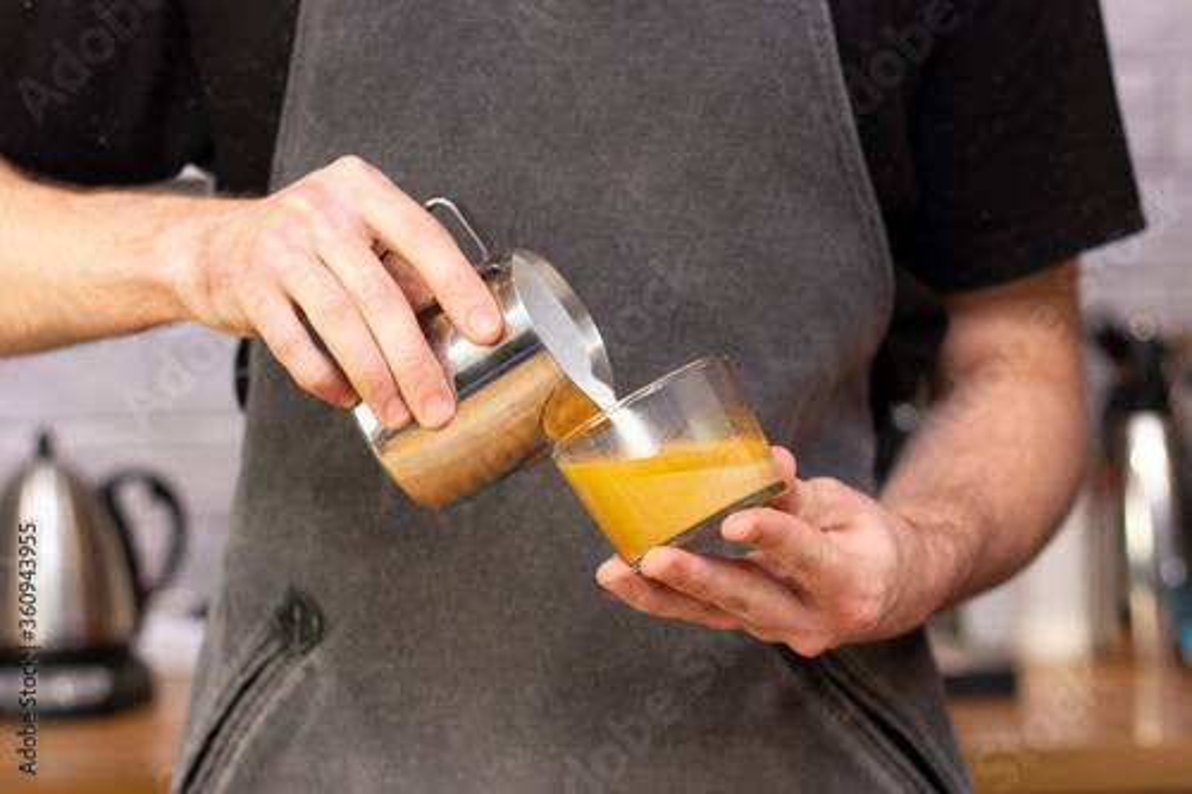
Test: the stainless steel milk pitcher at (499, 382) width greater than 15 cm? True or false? False
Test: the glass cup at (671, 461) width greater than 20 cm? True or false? False
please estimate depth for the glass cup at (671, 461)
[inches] 34.5 in
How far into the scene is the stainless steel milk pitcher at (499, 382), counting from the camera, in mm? 888 mm
